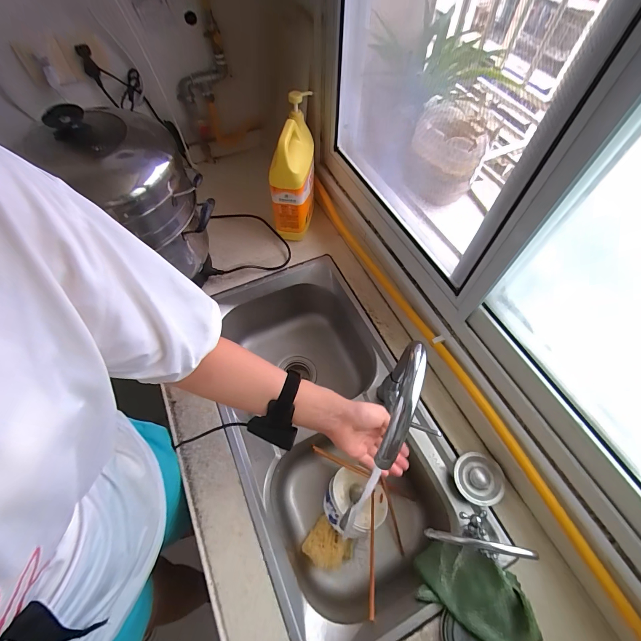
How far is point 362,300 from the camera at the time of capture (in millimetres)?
761

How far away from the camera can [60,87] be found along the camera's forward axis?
0.728 metres

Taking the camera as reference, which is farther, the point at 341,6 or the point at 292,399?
the point at 341,6

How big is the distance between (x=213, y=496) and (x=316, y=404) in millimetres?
288

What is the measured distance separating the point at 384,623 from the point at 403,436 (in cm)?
34.1

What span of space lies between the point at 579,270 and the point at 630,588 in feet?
1.548

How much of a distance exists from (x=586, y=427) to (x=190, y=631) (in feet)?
3.638

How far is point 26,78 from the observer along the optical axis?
2.337 ft

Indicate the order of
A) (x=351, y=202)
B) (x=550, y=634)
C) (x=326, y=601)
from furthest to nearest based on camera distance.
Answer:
1. (x=351, y=202)
2. (x=326, y=601)
3. (x=550, y=634)

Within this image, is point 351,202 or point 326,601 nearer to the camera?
point 326,601

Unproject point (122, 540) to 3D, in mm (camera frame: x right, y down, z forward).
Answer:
(-265, 295, 428)

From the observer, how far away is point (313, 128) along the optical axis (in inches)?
31.53

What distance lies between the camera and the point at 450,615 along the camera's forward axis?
1.545 feet

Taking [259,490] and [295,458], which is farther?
[295,458]

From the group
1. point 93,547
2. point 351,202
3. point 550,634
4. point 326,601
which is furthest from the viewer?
point 351,202

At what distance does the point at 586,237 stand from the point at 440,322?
0.871 ft

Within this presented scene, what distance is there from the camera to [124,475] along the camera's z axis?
427 millimetres

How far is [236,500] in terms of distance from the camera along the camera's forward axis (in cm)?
55.7

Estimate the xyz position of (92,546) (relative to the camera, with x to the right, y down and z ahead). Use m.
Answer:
(-0.264, 0.262, 0.370)

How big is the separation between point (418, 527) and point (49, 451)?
0.671m

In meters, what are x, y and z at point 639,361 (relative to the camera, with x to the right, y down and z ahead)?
(0.573, 0.074, 0.574)

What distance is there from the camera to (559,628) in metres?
0.471

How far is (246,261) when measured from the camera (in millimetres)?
821
